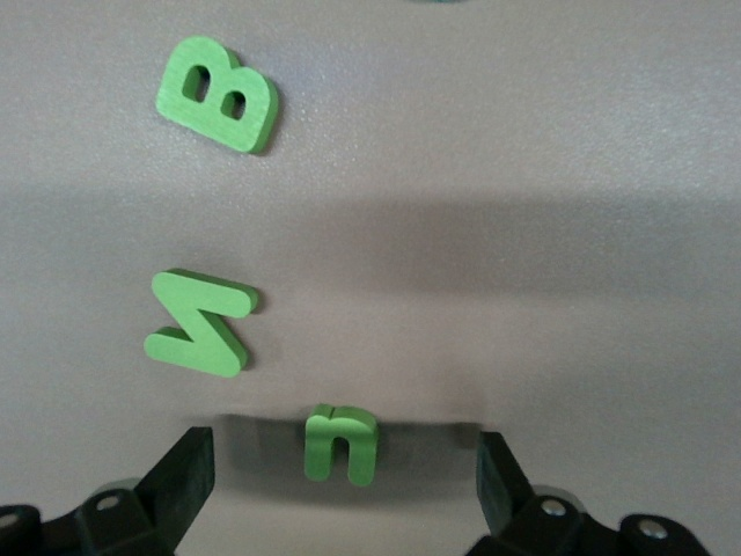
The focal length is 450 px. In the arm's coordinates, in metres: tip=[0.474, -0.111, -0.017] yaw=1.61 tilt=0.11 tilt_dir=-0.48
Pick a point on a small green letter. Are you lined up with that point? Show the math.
Small green letter: pixel (351, 423)
Spot straight below the gripper: (346, 452)
Gap right in the picture ≈ 0.005 m
Gap up in the picture ≈ 0.021 m
Picture right, in the arm's axes = (cos(yaw), sin(yaw)) = (cos(1.61), sin(1.61)) = (-0.039, 0.999)
Picture up, in the arm's axes = (-sin(yaw), cos(yaw)) = (-0.999, -0.039)
Move = gap right × picture right + gap up × picture up = 0.005 × (-0.039, 0.999) + 0.021 × (-0.999, -0.039) = (-0.021, 0.004) m
New position = tip + move = (0.474, -0.111) + (-0.021, 0.004) = (0.453, -0.107) m
Length of the move = √((-0.021)² + 0.004²) = 0.021 m
Lined up (within 0.02 m)? 0.021 ≥ 0.02, so no
